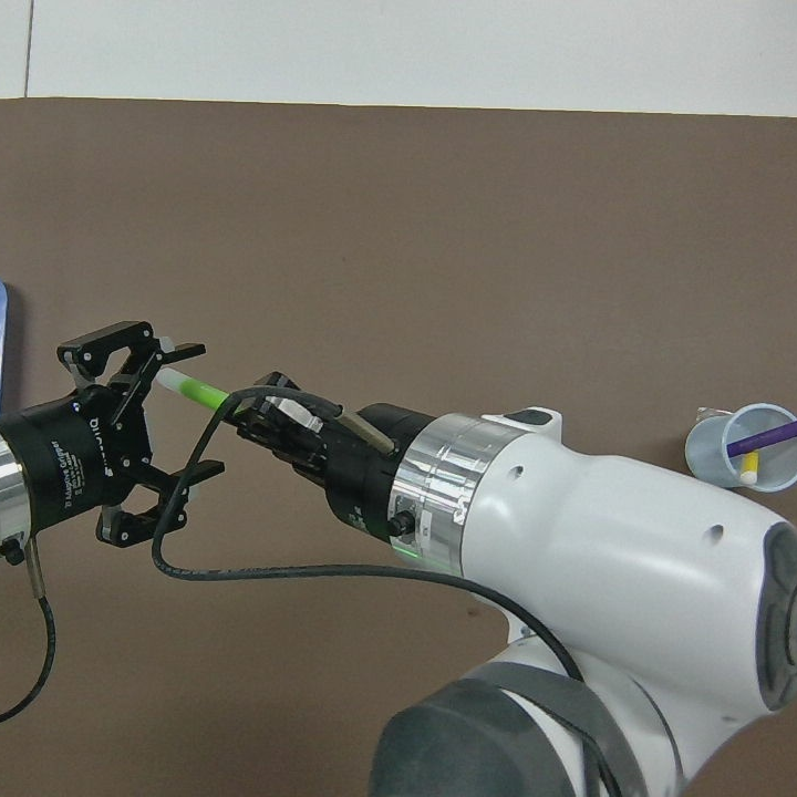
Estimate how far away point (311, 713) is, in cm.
82.7
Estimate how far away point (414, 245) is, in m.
0.918
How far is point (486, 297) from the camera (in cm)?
90.1
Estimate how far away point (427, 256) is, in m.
0.913
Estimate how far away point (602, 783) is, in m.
0.291
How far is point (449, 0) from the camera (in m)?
0.962
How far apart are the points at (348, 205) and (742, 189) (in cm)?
48.3
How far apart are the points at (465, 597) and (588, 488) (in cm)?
56.0
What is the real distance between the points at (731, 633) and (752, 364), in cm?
71.3
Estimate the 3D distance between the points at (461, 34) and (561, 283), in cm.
34.2
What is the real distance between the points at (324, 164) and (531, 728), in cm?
76.3
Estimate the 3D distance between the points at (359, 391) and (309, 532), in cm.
17.3
